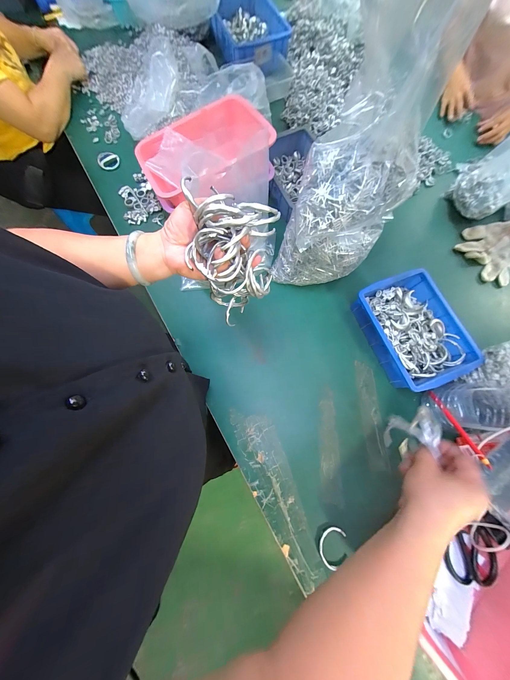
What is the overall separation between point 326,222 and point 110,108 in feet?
2.734

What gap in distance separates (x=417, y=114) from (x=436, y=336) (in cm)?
39.9

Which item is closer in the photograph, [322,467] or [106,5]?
[322,467]

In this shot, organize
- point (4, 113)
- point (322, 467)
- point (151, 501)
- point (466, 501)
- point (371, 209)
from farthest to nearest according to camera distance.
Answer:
point (4, 113)
point (322, 467)
point (371, 209)
point (466, 501)
point (151, 501)

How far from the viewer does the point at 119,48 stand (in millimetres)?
699

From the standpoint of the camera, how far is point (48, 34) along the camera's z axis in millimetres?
630

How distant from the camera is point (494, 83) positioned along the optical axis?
2.307 feet

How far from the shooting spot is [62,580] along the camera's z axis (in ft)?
0.352

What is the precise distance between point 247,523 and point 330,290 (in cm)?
108.4

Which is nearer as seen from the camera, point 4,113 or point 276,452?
point 276,452

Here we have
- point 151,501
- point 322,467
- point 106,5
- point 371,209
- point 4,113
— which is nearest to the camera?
point 151,501

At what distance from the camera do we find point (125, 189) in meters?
0.602

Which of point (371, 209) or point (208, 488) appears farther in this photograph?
point (208, 488)

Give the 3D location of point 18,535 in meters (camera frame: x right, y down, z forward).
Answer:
(-0.114, 0.094, 0.104)

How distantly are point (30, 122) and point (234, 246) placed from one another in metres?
0.845

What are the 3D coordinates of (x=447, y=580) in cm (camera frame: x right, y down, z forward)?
(35.2, 44.0, 39.4)

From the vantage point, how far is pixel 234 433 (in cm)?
46.9

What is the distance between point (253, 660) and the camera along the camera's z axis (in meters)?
0.190

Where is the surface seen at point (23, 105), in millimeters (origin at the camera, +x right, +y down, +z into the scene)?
(-614, -624, 574)

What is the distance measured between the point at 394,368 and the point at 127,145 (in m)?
0.960

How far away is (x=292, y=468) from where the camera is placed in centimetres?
45.0

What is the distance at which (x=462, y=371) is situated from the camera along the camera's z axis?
0.443 metres

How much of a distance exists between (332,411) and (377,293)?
29.4cm
